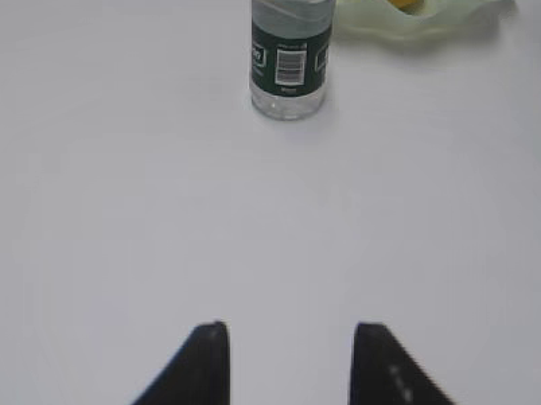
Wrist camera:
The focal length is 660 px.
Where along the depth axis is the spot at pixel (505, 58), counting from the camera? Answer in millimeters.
around 567 mm
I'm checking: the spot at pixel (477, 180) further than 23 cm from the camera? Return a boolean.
true
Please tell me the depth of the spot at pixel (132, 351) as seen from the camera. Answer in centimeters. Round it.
around 37 cm
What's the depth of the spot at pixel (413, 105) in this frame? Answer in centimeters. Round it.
around 52 cm
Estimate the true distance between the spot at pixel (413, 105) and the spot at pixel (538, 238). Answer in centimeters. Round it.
around 15 cm
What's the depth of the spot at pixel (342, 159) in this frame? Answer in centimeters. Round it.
around 48 cm
